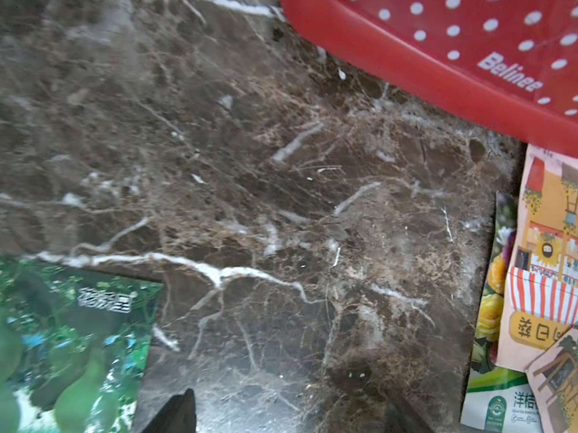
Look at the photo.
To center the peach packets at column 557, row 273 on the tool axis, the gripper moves 22.1 cm to the right and 4.1 cm down.
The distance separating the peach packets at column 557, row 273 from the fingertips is 26.6 cm.
